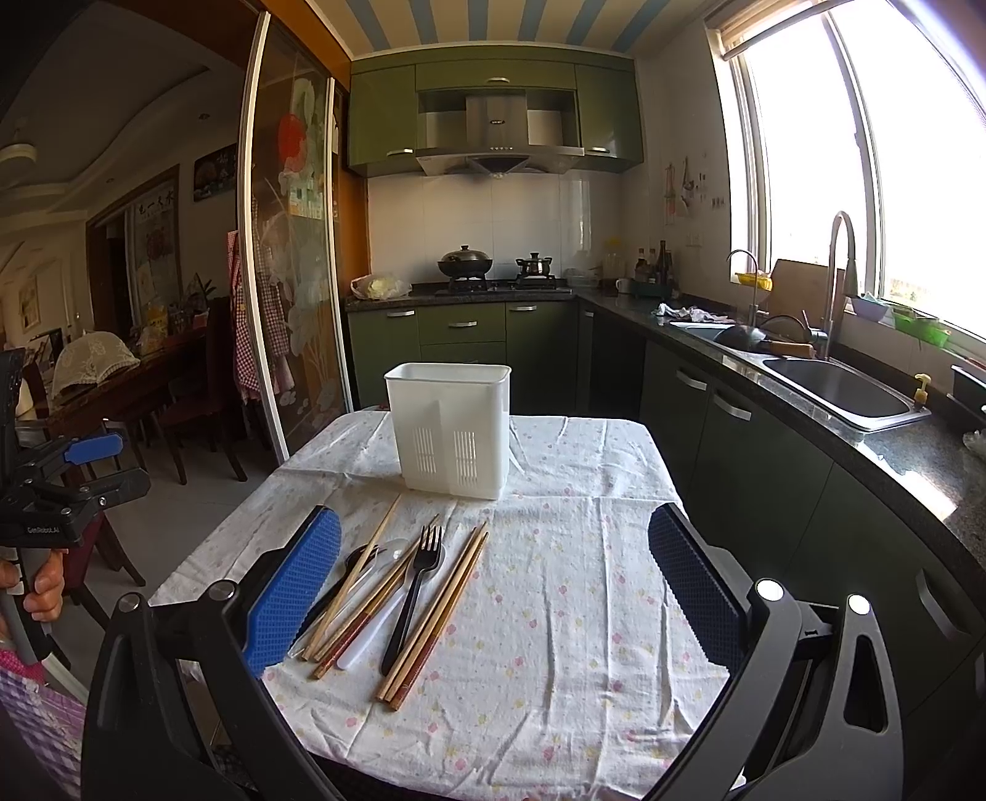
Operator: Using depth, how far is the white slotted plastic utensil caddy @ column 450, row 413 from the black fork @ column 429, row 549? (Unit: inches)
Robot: That's roughly 6.0 in.
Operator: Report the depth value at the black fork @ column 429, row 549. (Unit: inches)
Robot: 14.6 in.
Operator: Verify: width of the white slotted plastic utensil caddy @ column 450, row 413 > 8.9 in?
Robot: no
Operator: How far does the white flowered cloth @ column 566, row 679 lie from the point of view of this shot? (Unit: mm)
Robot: About 233 mm.
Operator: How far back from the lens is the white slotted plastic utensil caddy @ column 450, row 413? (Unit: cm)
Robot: Looks like 42.6 cm.
